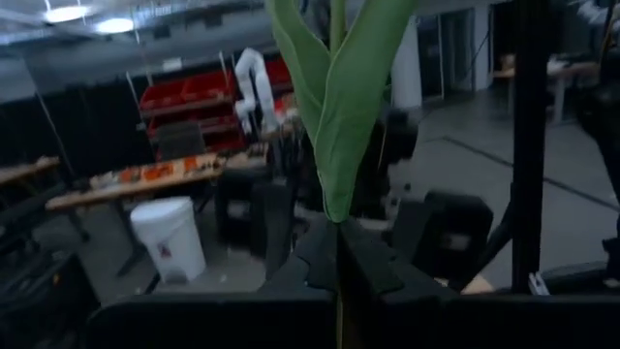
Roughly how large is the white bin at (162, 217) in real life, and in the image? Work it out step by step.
True size ≈ 66.5 cm
Opposite edges: (159, 200), (177, 281)
Size in pixels = sqrt((177 - 159)^2 + (281 - 200)^2) = 83 px
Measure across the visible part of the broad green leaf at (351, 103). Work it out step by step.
True size ≈ 1.8 cm
Opposite edges: (326, 95), (379, 112)
Size in pixels = sqrt((379 - 326)^2 + (112 - 95)^2) = 56 px
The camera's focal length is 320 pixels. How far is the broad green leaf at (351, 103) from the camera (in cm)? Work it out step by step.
Distance from the camera = focal length * true size / size in pixels = 320 * 1.8 / 56 = 10.3 cm
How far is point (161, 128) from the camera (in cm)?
331.7
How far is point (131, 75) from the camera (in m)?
4.005
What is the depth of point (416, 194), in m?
3.160
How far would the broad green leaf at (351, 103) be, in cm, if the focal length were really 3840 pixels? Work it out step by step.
Distance from the camera = focal length * true size / size in pixels = 3840 * 1.8 / 56 = 123.4 cm
